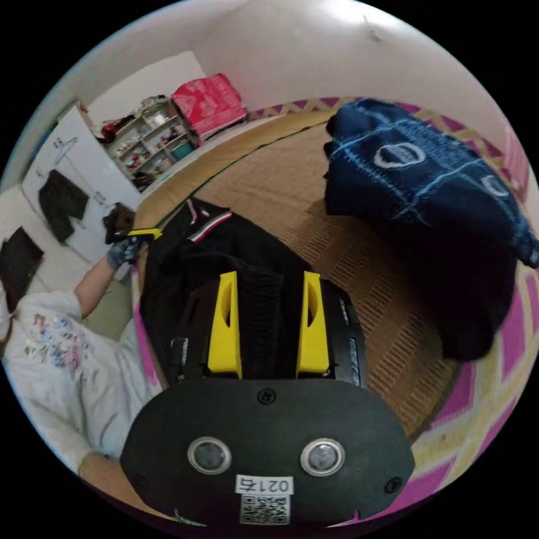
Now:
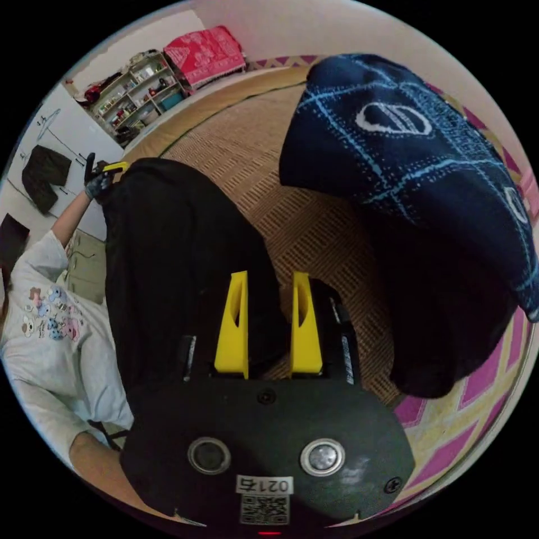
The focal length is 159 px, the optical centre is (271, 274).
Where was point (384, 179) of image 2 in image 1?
[404, 199]
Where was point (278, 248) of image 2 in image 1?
[322, 270]
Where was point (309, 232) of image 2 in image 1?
[346, 255]
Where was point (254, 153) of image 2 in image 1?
[282, 196]
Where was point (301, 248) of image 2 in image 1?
[343, 268]
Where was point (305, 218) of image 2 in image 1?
[340, 244]
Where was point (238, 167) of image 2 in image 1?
[270, 208]
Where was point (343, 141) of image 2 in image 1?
[371, 177]
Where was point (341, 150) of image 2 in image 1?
[372, 183]
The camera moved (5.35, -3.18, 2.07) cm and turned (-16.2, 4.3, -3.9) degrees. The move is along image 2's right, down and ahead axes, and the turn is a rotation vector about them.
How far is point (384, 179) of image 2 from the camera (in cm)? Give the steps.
Same point in image 1: (404, 199)
Lens distortion: too large to triangulate
Estimated depth ≈ 7.5 cm
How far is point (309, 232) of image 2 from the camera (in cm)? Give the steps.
Same point in image 1: (346, 255)
Lens distortion: too large to triangulate
Estimated depth ≈ 20.2 cm
